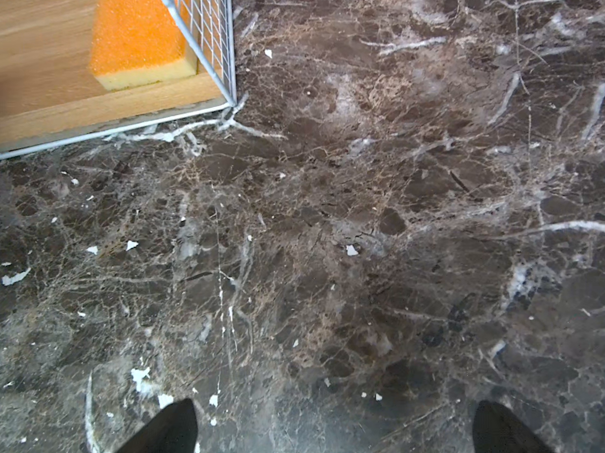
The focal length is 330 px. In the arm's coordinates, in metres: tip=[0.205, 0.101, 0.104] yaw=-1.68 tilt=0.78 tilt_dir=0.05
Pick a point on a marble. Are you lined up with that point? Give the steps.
Marble: at (519, 102)
Spot straight below the gripper: (354, 380)
Offset right in the image ≈ 0.114 m
Offset up in the image ≈ 0.160 m
Image right, in the arm's axes = (cos(yaw), sin(yaw)) = (cos(-1.68), sin(-1.68)) = (-0.109, -0.994)
Image up, in the arm's axes = (-sin(yaw), cos(yaw)) = (0.994, -0.109)
Move = offset right · image right + offset up · image up = 0.114 · (-0.109, -0.994) + 0.160 · (0.994, -0.109) = (0.147, -0.131) m
Target = tip + move = (0.205, 0.101) + (0.147, -0.131) = (0.352, -0.030) m
Length of the move = √(0.147² + (-0.131)²) = 0.197 m
Lined up (within 0.02 m)? 0.197 ≥ 0.02, so no
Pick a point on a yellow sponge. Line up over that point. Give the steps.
Yellow sponge: at (141, 53)
Spot straight below the gripper: (354, 380)
Offset right in the image ≈ -0.136 m
Offset up in the image ≈ 0.195 m
Image right, in the arm's axes = (cos(yaw), sin(yaw)) = (cos(-1.68), sin(-1.68)) = (-0.109, -0.994)
Image up, in the arm's axes = (-sin(yaw), cos(yaw)) = (0.994, -0.109)
Move = offset right · image right + offset up · image up = -0.136 · (-0.109, -0.994) + 0.195 · (0.994, -0.109) = (0.209, 0.114) m
Target = tip + move = (0.205, 0.101) + (0.209, 0.114) = (0.414, 0.215) m
Length of the move = √(0.209² + 0.114²) = 0.238 m
Lined up before the move (within 0.02 m)? 0.238 ≥ 0.02, so no
